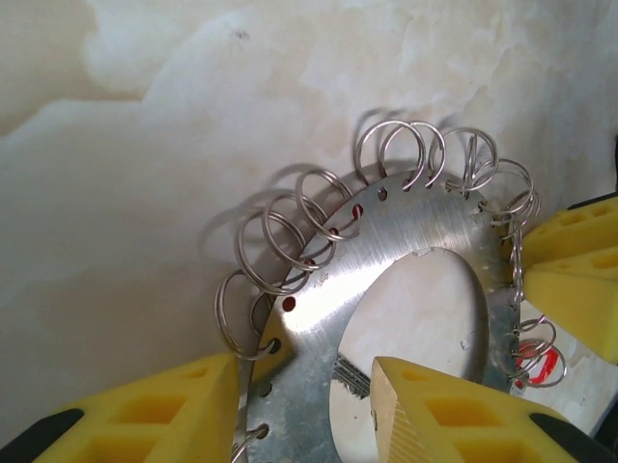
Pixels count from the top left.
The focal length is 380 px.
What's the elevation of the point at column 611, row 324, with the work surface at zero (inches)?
Around 1.8 inches.
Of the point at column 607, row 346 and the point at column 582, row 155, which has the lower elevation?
The point at column 582, row 155.
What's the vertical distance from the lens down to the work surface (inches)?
Around 3.6 inches.
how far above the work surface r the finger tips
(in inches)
Around 0.7 inches.
